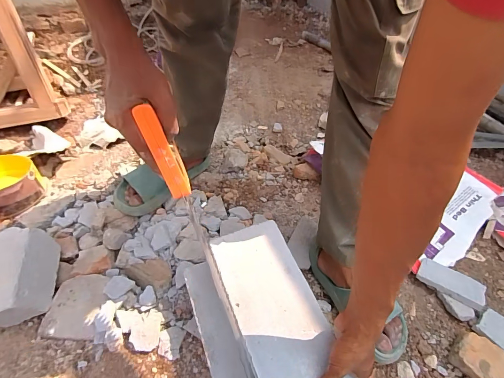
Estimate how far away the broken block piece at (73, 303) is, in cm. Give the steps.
Opposite edges: (39, 335), (109, 279)
Real size ≈ 18.6 cm
Size in pixels = √((109 - 39)² + (335 - 279)²) = 90 px
Focal length ≈ 300 px
Depth = focal length × real size / size in pixels = 300 × 18.6 / 90 = 62.0 cm
